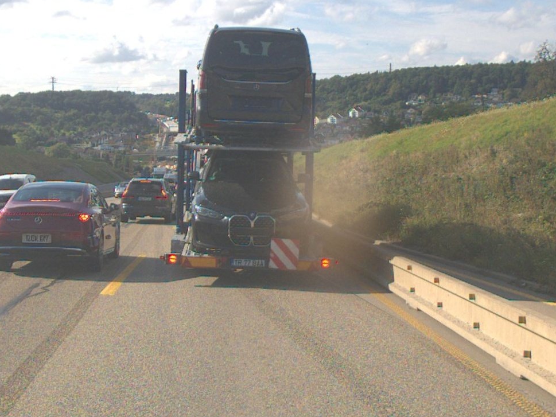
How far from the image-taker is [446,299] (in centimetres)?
1069

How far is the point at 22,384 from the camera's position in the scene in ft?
22.7

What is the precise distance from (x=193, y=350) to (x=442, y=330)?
291cm

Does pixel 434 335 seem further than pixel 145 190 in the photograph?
No

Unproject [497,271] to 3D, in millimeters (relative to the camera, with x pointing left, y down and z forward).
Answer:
(-3679, 996, 15821)

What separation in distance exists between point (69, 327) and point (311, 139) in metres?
6.56

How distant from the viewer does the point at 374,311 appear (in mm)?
11228

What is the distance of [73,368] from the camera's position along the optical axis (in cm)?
742

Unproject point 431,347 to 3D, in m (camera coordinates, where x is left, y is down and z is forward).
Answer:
(-1.45, 1.26, 8.96)

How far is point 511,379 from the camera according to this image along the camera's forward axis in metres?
7.51

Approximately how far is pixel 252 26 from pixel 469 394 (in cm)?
839

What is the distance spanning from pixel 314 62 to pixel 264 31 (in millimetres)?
904

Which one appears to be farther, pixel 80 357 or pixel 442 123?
pixel 442 123

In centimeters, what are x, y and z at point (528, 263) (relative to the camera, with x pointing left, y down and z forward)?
(-396, 83, 1499)

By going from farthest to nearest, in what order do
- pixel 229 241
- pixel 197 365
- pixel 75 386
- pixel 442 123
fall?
pixel 442 123 > pixel 229 241 > pixel 197 365 > pixel 75 386

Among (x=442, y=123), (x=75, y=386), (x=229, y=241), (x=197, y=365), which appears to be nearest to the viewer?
(x=75, y=386)

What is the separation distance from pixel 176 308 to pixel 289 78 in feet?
14.1

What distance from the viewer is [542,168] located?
29294 mm

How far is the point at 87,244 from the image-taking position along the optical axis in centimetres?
1450

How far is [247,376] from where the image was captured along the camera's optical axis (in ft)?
24.0

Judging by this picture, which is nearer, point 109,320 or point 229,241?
point 109,320

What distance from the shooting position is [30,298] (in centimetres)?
1185

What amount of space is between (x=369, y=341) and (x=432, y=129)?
65.4 meters
